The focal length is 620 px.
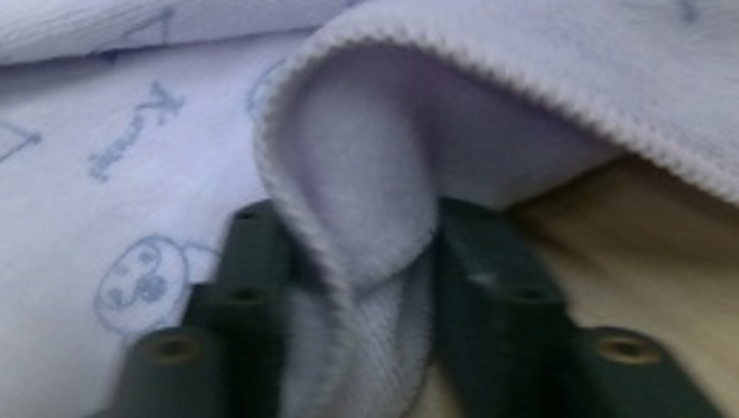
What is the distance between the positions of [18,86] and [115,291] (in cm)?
7.8

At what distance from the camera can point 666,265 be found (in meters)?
0.118

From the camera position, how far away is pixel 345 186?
0.094m

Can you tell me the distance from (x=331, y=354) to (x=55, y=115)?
105mm

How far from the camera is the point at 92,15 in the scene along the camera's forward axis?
5.57 inches

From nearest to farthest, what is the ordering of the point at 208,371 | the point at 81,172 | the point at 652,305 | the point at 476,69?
the point at 208,371
the point at 476,69
the point at 652,305
the point at 81,172

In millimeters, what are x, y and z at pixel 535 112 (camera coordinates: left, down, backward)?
(-26, -15, -99)

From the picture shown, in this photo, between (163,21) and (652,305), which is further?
(163,21)

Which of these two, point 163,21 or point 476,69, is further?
point 163,21

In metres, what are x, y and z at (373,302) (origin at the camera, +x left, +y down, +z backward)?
(0.000, 0.014, -0.094)

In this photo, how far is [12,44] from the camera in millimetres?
143

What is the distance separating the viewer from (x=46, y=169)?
5.38 inches

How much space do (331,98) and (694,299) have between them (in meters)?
0.076

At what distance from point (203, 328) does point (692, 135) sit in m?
0.077

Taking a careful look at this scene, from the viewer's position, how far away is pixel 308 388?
0.087m

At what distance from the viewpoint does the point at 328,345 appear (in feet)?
0.292

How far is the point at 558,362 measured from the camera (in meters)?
0.076
